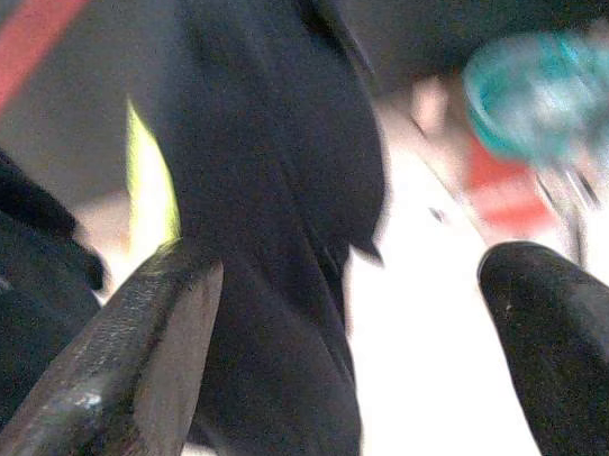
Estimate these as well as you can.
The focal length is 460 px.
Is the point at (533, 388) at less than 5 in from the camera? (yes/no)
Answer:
yes
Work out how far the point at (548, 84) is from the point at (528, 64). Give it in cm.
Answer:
5.6 cm
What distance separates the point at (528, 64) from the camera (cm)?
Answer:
81.3 cm
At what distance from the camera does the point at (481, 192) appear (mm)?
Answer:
915 mm
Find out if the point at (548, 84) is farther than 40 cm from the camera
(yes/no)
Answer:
yes
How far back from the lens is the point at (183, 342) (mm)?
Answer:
74 mm
